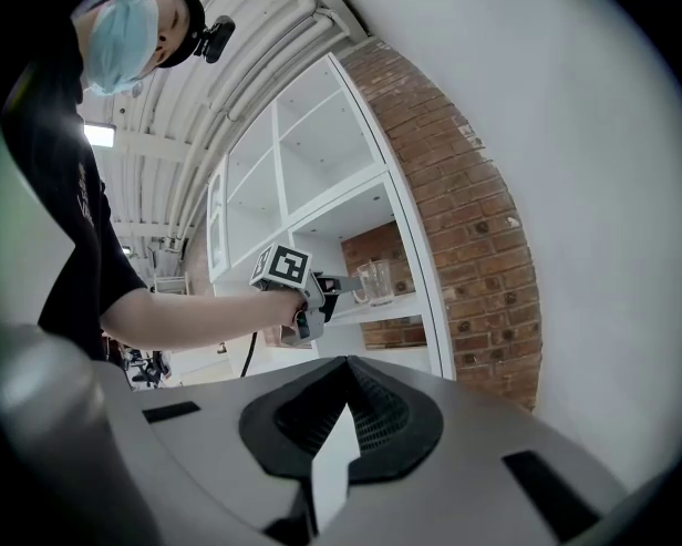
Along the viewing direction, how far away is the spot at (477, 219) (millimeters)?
Approximately 427 mm.
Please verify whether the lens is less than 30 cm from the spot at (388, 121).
No.
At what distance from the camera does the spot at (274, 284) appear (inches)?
Approximately 10 in.
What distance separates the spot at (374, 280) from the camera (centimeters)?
Approximately 38 cm.
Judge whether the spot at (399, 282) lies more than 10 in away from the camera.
Yes.
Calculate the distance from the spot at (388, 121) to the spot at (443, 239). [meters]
Approximately 0.57 m.
